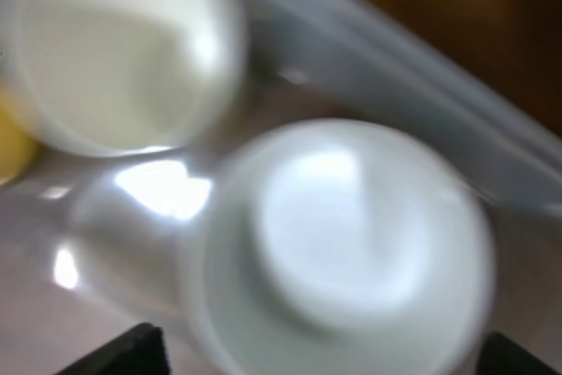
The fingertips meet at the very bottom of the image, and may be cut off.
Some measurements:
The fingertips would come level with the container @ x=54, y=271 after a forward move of 12.9 cm.
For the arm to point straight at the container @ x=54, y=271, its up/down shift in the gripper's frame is 6.3 cm down.
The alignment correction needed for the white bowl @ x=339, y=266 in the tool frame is 1.1 cm to the right and 4.6 cm down.
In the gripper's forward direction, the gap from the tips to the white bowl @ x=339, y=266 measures 11.1 cm.
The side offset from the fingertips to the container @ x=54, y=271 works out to 14.3 cm to the left.
